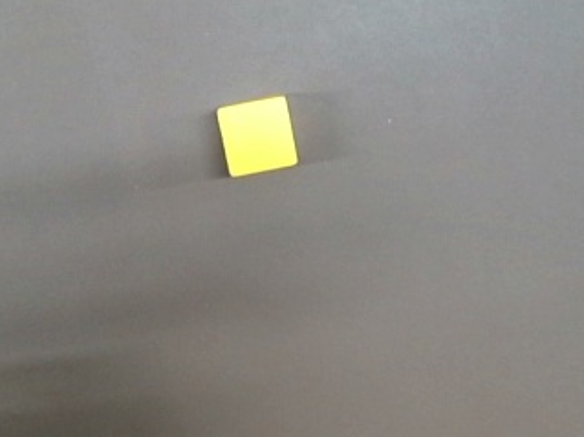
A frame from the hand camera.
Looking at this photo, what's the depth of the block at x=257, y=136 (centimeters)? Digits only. 51.2
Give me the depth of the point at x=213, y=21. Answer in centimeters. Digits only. 53.7
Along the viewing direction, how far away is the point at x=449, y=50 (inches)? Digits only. 21.3
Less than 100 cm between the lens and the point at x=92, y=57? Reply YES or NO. YES.
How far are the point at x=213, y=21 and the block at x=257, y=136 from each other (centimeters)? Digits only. 9.9
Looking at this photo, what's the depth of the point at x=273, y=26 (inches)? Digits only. 21.2
